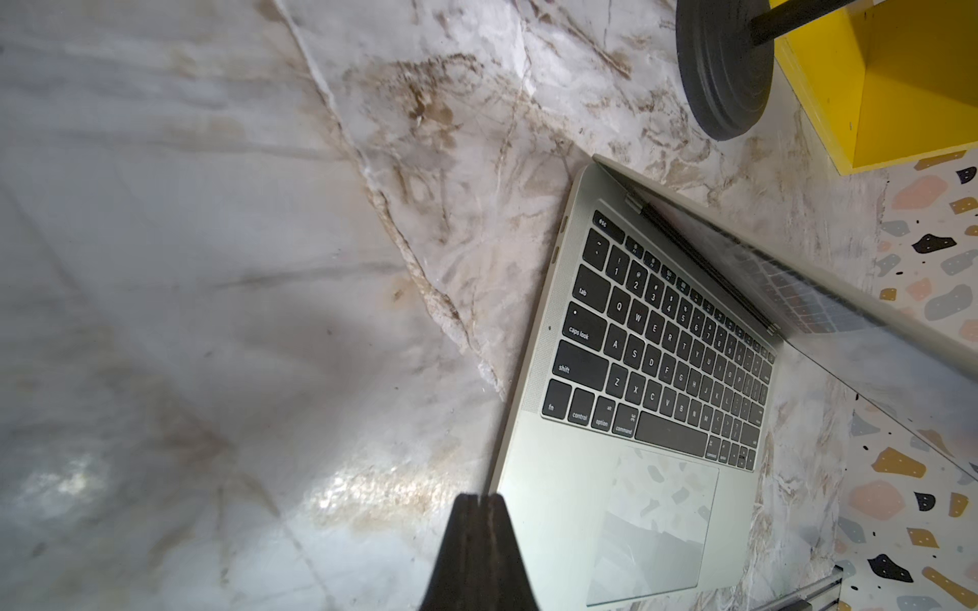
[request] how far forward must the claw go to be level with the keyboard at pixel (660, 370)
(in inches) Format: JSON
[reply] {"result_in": 4.6}
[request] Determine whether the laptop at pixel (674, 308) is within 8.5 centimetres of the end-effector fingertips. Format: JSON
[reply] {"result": false}
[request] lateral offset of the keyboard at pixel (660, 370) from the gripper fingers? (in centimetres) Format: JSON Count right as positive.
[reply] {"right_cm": 11.2}
